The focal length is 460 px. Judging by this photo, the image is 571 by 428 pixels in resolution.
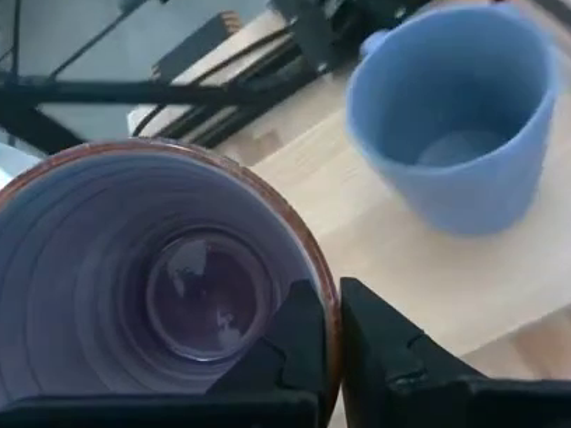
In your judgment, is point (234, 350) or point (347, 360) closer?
point (347, 360)

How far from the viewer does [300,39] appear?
58.5cm

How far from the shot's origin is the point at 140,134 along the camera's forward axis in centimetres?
68.4

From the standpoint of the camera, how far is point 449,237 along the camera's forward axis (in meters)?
0.27

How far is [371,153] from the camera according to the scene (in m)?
0.20

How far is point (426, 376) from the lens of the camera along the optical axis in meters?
0.06

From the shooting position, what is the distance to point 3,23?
3.18 m

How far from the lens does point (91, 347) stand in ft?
0.43

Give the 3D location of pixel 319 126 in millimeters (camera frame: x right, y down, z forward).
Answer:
(26, -67, 350)

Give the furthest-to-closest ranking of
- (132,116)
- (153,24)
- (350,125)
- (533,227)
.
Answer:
(153,24), (132,116), (533,227), (350,125)

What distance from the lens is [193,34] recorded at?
2.04 meters

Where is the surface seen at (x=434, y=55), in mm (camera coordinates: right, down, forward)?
(70, -75, 216)

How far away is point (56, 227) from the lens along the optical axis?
120mm

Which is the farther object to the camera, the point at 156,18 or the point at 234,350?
the point at 156,18

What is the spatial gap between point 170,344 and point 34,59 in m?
3.31

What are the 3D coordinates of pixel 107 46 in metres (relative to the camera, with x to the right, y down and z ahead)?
(-1.000, -0.934, 2.511)

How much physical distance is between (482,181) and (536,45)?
6.2 cm

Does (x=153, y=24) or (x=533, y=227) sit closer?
(x=533, y=227)

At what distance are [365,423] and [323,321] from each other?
19 millimetres

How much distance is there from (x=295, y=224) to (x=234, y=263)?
6.2cm

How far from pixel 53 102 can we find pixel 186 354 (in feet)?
1.43

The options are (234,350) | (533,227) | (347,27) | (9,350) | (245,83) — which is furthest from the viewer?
(245,83)

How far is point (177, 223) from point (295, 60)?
49.2cm
